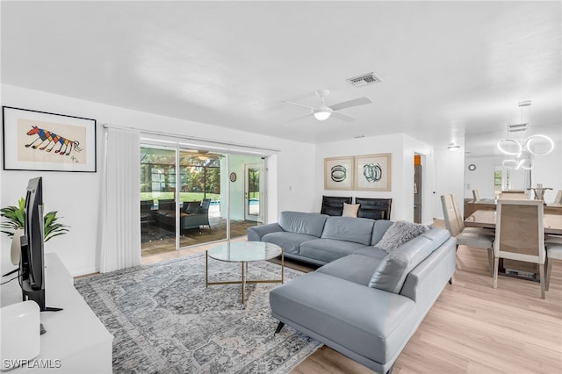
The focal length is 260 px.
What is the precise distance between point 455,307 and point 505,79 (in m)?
2.53

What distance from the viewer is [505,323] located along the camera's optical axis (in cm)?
244

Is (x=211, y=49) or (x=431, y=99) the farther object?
(x=431, y=99)

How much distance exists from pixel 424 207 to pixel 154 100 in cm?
754

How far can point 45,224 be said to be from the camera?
2836mm

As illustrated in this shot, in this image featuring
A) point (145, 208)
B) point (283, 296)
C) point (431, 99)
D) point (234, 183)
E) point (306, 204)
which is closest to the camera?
point (283, 296)

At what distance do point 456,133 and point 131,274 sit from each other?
22.7ft

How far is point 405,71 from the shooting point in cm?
268

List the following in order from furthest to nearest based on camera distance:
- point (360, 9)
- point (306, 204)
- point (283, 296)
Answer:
point (306, 204) → point (283, 296) → point (360, 9)

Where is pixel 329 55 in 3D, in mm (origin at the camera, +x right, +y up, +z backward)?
(441, 1187, -2354)

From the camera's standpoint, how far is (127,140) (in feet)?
13.1

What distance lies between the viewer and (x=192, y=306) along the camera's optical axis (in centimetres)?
272

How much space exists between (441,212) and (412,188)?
124 inches

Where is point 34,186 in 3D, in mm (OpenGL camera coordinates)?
(-1377, 2, -1456)

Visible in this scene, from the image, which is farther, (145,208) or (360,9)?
(145,208)

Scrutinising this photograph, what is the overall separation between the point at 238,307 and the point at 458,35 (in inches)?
122

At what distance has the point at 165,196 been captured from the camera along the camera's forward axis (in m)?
4.86

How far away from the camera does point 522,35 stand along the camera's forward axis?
6.62 ft

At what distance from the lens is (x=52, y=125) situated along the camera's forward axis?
3383mm

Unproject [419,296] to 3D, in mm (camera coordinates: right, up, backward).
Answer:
(1080, -854, -2033)

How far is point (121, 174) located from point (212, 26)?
9.57 ft

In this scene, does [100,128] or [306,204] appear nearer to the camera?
[100,128]

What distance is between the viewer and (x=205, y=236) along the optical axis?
18.9 ft
